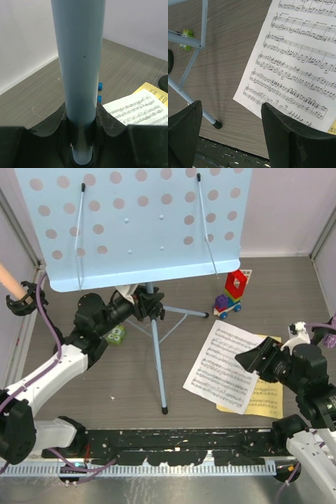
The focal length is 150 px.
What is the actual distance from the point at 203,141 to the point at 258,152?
20.5cm

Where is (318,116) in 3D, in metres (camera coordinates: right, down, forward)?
(0.116, 0.057, 0.280)

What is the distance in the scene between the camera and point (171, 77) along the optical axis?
0.597 metres

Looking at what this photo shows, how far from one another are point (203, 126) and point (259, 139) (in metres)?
0.210

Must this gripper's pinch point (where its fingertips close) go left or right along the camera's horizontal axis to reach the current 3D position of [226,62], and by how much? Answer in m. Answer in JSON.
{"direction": "left", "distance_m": 0.050}

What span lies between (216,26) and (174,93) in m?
0.325

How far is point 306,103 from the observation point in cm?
29.2

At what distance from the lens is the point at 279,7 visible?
329 mm

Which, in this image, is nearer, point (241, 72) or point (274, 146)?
point (274, 146)

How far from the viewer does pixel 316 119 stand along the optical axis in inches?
11.08

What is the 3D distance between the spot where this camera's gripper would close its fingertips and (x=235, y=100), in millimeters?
249

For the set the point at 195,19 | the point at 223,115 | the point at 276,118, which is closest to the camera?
the point at 276,118

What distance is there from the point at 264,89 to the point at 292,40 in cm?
11.7

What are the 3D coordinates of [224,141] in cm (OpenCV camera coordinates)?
(-7.6, 16.0, 41.2)

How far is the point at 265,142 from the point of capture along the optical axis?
34.1cm

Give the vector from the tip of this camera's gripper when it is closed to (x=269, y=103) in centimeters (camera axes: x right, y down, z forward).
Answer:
(5.8, 2.2, 18.8)

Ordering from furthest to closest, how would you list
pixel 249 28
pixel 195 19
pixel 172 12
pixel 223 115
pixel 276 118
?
pixel 172 12, pixel 195 19, pixel 223 115, pixel 249 28, pixel 276 118

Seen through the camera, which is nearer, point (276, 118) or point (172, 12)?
point (276, 118)

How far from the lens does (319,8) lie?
0.285 metres

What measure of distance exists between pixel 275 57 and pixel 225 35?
171 millimetres

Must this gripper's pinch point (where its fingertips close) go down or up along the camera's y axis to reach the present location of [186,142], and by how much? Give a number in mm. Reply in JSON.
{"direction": "down", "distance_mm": 19}

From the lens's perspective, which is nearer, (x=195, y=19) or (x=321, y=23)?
(x=321, y=23)

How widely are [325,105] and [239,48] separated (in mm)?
236

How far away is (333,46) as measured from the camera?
0.271 metres

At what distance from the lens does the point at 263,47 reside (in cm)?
34.7

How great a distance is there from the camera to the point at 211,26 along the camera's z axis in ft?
1.491

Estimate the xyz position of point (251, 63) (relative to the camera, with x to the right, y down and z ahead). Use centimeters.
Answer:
(-0.1, -4.8, 36.4)
